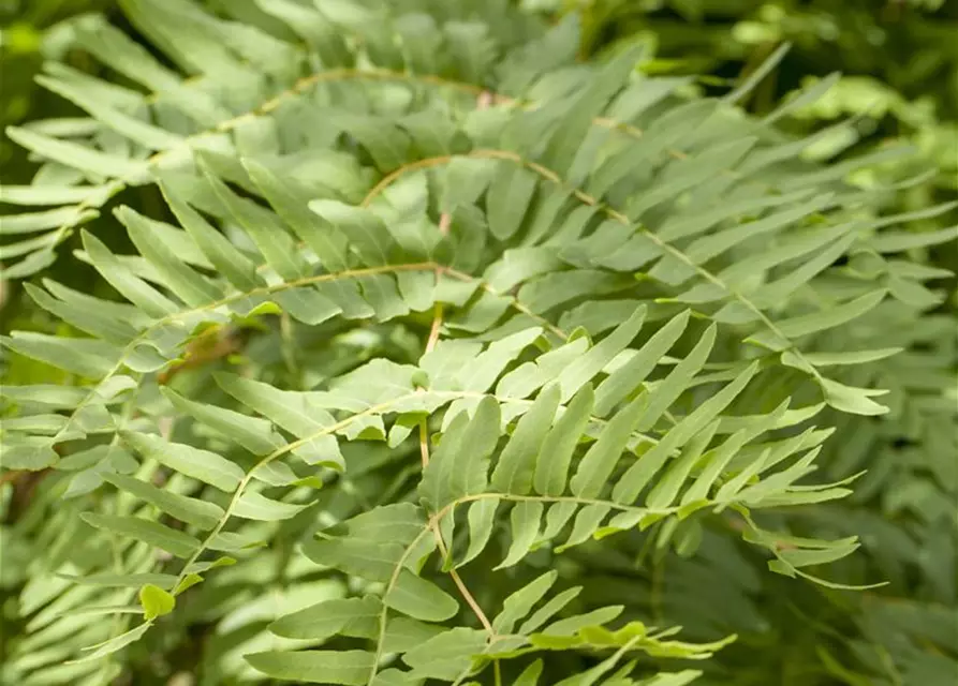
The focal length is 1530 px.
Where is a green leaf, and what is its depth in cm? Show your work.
Position in the image: (79, 155)
Opposite edges: (6, 133), (146, 176)
Size in the image = √((146 − 6)² + (176 − 133)²) = 146 px
Physical size ≈ 6.1 cm
Distance from the camera = focal length × physical size ÷ size in the image = 1530 × 6.1 ÷ 146 = 63.9 cm
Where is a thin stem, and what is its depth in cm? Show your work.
Position in the image: (612, 215)
Opposite edges: (399, 167), (821, 376)
Size in the image = √((821 − 399)² + (376 − 167)²) = 471 px
Physical size ≈ 19.5 cm
Distance from the camera = focal length × physical size ÷ size in the image = 1530 × 19.5 ÷ 471 = 63.3 cm
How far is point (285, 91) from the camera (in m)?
0.692
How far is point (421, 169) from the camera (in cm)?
64.3
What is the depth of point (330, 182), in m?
0.626
